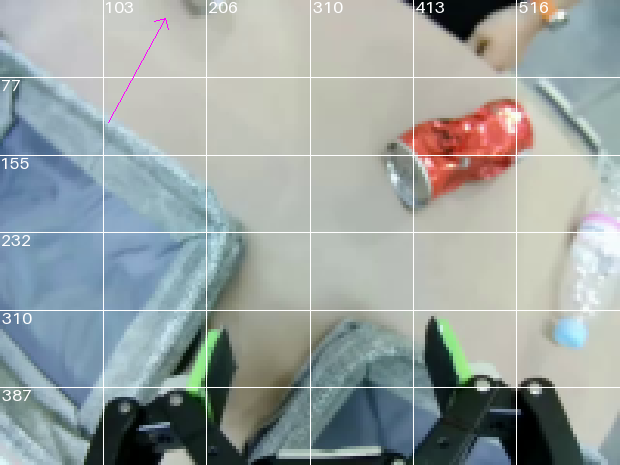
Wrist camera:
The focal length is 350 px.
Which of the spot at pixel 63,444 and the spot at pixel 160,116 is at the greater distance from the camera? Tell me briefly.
the spot at pixel 160,116
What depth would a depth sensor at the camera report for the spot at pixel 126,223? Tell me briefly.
Its depth is about 23.3 centimetres.
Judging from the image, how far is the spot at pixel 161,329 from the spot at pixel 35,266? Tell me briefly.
They're about 12.3 centimetres apart.
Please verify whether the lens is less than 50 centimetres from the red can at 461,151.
Yes
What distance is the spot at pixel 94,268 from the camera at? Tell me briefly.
22.7 centimetres from the camera.
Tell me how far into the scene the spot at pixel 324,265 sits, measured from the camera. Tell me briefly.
The depth is 25.3 centimetres.
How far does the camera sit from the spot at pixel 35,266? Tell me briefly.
About 22.0 centimetres.
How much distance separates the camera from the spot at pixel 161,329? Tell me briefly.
I'd estimate 21.9 centimetres.
